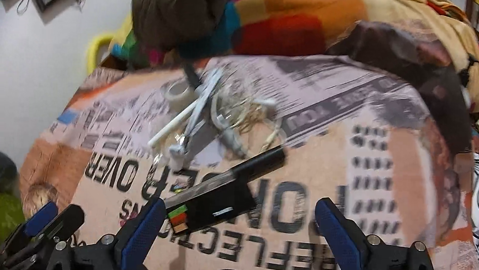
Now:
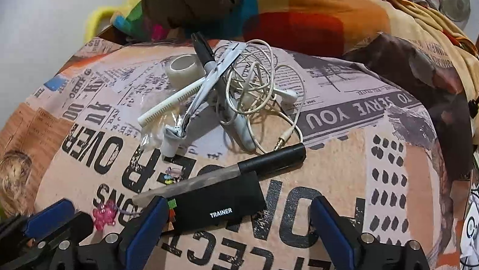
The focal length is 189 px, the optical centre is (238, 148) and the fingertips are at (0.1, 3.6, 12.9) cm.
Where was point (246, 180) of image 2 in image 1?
[239, 182]
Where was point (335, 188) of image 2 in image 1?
[316, 179]
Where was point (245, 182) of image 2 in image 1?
[239, 183]
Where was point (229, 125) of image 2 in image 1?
[221, 138]
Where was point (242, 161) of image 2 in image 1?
[234, 166]
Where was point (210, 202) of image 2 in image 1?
[212, 203]
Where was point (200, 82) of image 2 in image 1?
[193, 105]
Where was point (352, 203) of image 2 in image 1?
[334, 190]
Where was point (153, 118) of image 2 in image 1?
[160, 140]
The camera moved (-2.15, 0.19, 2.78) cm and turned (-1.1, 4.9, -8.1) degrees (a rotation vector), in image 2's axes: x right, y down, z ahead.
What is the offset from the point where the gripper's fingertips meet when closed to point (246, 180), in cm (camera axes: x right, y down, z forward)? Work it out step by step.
Match in image 1: (239, 182)
Lens distortion: small
With the camera's turn undone = (239, 182) rotated by (1.1, -4.9, 8.1) degrees = (218, 177)
Parallax in x = 218 − 246 = -28 px
Pixels from centre = 218 − 238 = -20 px
Depth = (focal length × move right − pixels from centre × move ahead) ÷ parallax = (189 × (-2.15) − (-20) × 2.78) ÷ (-28) = (-406.35 − (-55.6)) ÷ (-28) = -350.75 ÷ (-28) = 12.5 cm
Right of the camera = (x − centre x) × depth ÷ focal length = (246 − 238) × 12.5 ÷ 189 = 0.5 cm
Down from the camera = (y − centre y) × depth ÷ focal length = (180 − 148) × 12.5 ÷ 189 = 2.1 cm
Offset = (right, down, depth) − fingertips = (0.5, 2.1, 12.5) − (0.1, 3.6, 12.9) = (0.4, -1.5, -0.4) cm
Between the fingers? maybe
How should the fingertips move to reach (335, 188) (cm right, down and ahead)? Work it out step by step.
Match in image 1: (316, 179)
Lens distortion: too large to triangulate
Estimated depth ≈ 11.8 cm
Right of the camera ≈ 6.8 cm
Down from the camera ≈ 2.8 cm
Offset = (right, down, depth) − fingertips = (6.8, 2.8, 11.8) − (0.1, 3.6, 12.9) = (6.7, -0.8, -1.1) cm
Between the fingers? no
